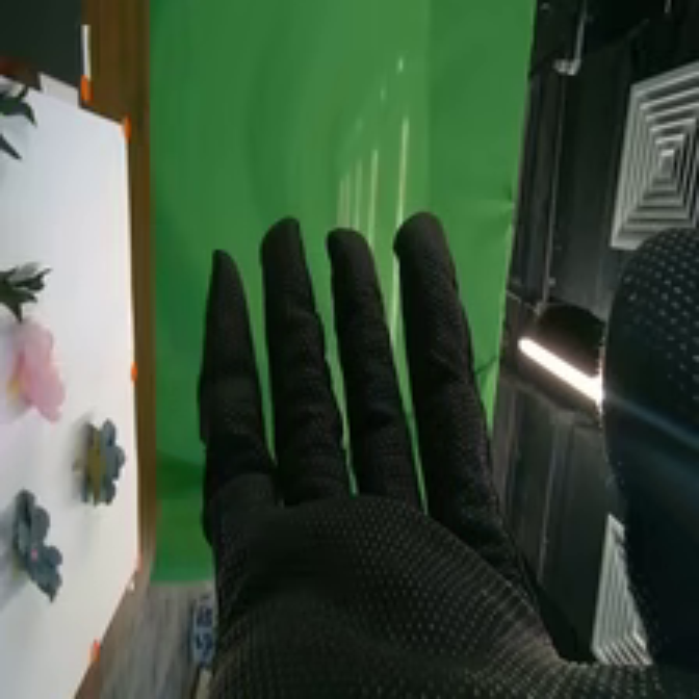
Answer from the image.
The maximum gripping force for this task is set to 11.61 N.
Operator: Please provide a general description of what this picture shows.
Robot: A black robotic or gloved hand is held in front of a green backdrop, with artificial-looking flowers and leaves on a white surface to the left and dark panelling with a bright light to the right.
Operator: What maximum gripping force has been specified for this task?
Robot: 11.61 N
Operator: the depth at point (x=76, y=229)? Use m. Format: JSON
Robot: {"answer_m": 0.318}
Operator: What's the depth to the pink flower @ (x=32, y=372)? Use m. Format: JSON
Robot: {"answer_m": 0.262}
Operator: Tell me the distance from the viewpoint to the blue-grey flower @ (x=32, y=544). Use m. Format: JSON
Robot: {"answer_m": 0.261}
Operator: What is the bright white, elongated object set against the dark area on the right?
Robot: It is a lit strip light.
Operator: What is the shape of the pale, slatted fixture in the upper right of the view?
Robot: Concentric squares
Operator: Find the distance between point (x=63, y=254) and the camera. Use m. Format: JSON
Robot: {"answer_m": 0.301}
